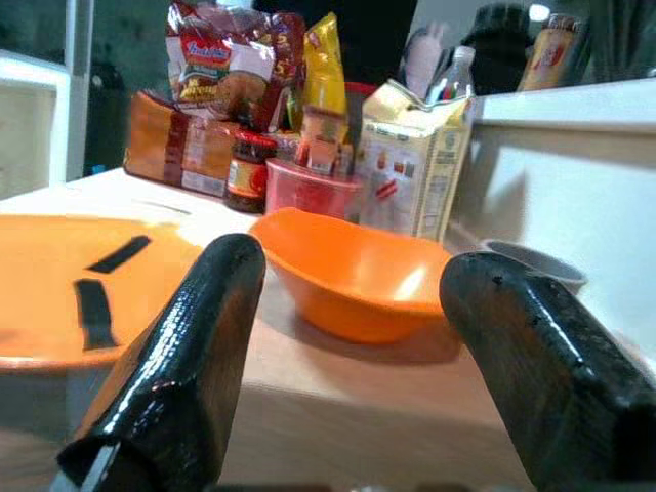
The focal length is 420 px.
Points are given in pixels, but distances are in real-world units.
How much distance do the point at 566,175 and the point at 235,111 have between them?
0.460 m

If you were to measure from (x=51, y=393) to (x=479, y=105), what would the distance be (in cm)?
65.5

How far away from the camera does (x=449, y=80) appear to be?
2.142 feet

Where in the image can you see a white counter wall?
(575, 195)

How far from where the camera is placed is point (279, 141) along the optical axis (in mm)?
634

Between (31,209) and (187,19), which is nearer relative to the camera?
(31,209)

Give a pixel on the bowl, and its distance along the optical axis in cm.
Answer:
[359,277], 41.1 cm

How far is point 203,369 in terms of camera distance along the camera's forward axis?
5.9 centimetres

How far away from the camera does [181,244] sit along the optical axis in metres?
0.379

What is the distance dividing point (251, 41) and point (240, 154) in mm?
166

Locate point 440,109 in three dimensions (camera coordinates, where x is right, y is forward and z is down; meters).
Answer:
(0.149, 0.580, -0.188)

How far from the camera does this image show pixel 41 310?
0.840 ft

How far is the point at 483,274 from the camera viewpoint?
0.279 feet

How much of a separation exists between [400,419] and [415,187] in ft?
1.232

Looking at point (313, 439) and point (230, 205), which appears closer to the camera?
point (313, 439)

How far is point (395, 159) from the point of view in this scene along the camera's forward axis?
1.923ft

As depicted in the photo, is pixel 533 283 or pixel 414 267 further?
pixel 414 267

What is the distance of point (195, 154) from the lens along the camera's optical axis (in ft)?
2.071

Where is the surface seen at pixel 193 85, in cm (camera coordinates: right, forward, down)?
(-20.9, 60.6, -23.3)
